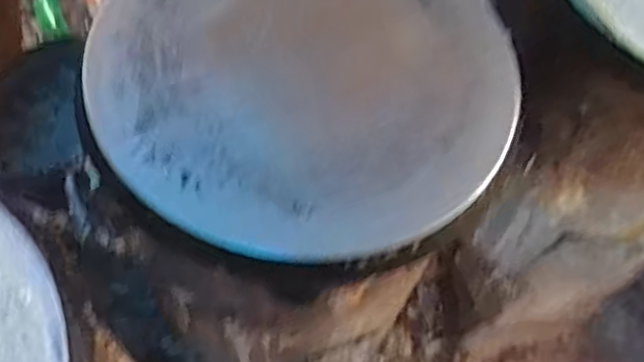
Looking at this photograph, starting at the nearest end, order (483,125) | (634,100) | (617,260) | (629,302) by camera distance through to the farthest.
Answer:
(634,100) → (483,125) → (617,260) → (629,302)

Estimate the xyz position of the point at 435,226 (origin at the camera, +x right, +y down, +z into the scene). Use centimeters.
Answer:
(13.5, 5.3, 84.2)

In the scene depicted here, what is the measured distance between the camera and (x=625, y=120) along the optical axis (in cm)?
70.9

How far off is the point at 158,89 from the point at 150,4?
3.89 inches

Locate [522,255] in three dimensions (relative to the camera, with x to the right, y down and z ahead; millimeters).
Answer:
(280, 103, 1001)

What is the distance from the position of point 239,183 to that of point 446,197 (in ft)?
0.802

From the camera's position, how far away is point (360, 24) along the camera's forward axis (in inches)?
29.11

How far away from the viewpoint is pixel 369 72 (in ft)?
2.517

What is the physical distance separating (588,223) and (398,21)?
35.7cm

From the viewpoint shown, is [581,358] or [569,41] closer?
[569,41]

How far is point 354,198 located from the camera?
84.8 centimetres

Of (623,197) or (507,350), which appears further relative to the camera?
(507,350)

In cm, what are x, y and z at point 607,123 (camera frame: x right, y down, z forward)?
(29.1, -6.0, 73.5)

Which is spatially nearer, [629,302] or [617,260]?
[617,260]

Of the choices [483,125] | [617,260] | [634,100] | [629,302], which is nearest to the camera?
[634,100]

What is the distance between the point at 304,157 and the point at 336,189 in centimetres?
5.5

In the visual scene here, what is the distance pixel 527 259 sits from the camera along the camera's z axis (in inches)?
39.53

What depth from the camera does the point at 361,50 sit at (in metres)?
0.755

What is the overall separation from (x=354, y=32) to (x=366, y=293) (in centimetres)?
31.9

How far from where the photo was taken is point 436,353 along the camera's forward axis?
130.5cm

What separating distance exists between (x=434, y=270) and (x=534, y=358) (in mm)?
241

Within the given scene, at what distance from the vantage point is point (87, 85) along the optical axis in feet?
2.472

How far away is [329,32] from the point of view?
0.749m
